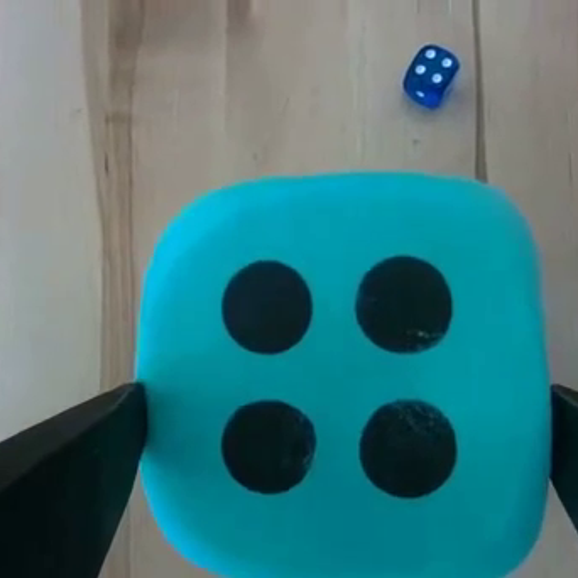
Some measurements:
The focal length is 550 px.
jaws-to-teal die at (343, 370) translation (centimeters): left 0, up 1, back 0
jaws-to-tiny blue die at (433, 66) translation (centimeters): right 3, up 7, forward 9
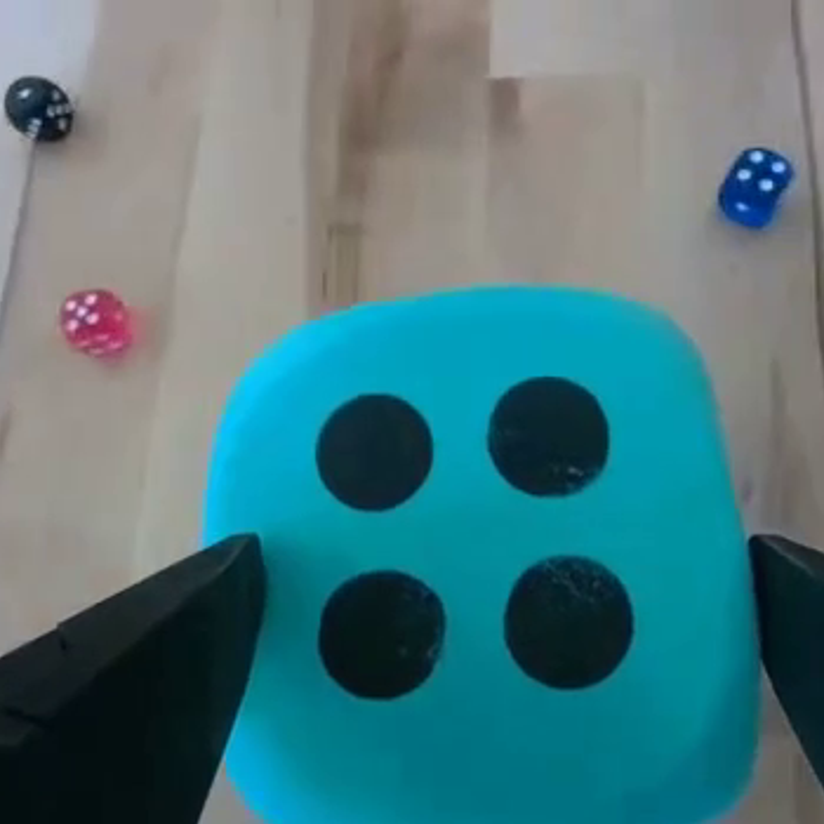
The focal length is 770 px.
jaws-to-teal die translation (centimeters): left 1, up 1, forward 0
